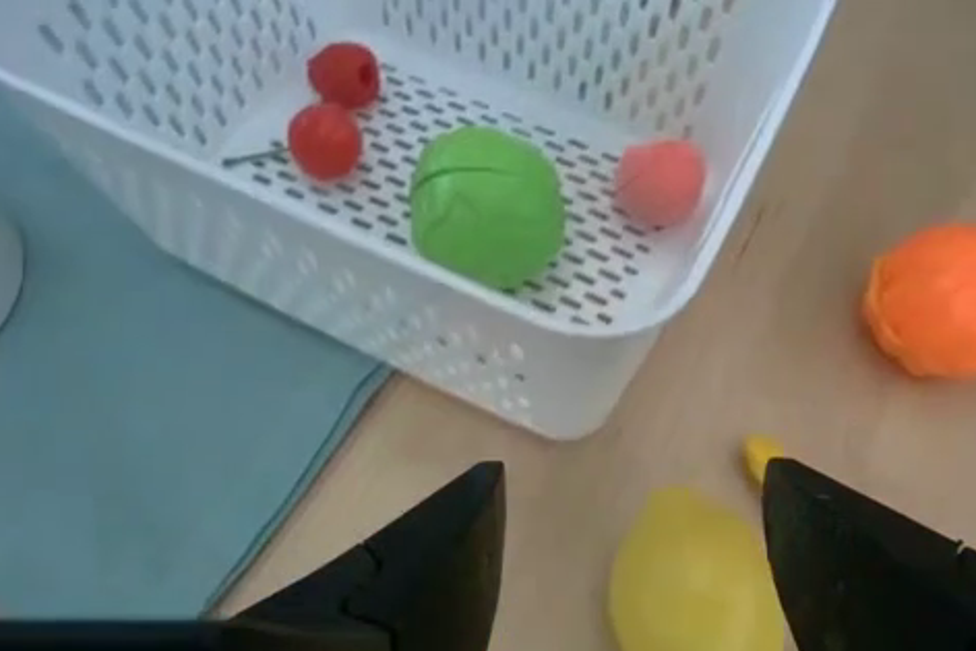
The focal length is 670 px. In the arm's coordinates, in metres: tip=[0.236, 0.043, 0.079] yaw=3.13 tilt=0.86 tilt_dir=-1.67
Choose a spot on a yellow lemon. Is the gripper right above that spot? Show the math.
Yellow lemon: at (691, 600)
Where the gripper would land: (566, 598)
Offset right in the image ≈ 0.024 m
Offset up in the image ≈ -0.008 m
Image right, in the arm's axes = (cos(yaw), sin(yaw)) = (cos(3.13), sin(3.13)) = (-1.000, 0.012)
Image up, in the arm's axes = (-sin(yaw), cos(yaw)) = (-0.012, -1.000)
Move = offset right × image right + offset up × image up = 0.024 × (-1.000, 0.012) + (-0.008) × (-0.012, -1.000) = (-0.024, 0.008) m
Target = tip + move = (0.236, 0.043) + (-0.024, 0.008) = (0.212, 0.051) m
Length of the move = √((-0.024)² + 0.008²) = 0.025 m
Lined up (within 0.02 m)? 0.025 ≥ 0.02, so no
